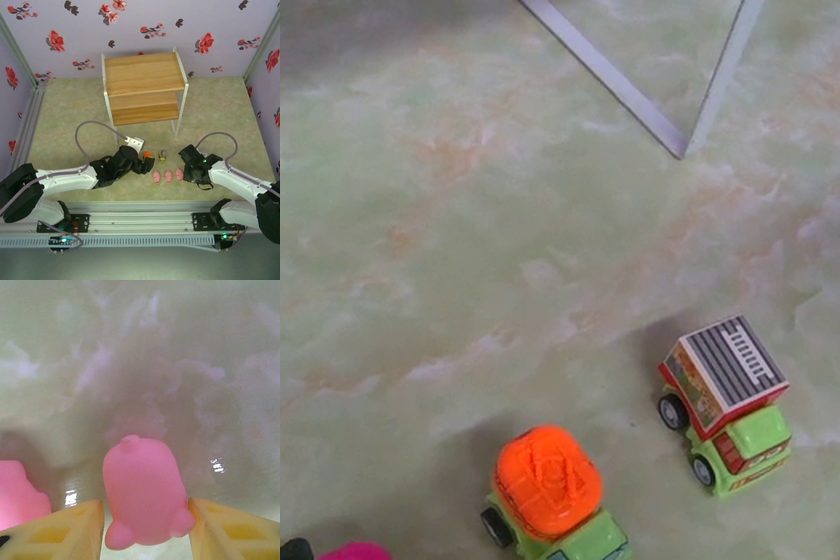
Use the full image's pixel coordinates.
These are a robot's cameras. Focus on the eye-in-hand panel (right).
you're the gripper. is the white shelf leg seen at (720, 85) less than 9.8 cm from your fingertips?
no
Give me the fingertip distance to the orange-topped truck seen at (557, 517). (Unit: centimeters) Digits only.
7.7
The grey-topped truck seen at (728, 394), left or right of the fingertips, and how much? (Unit: centimeters)
4.3 right
In the approach direction, what's the distance between the fingertips and the grey-topped truck seen at (728, 394)? (Unit: centimeters) Digits only.
9.2
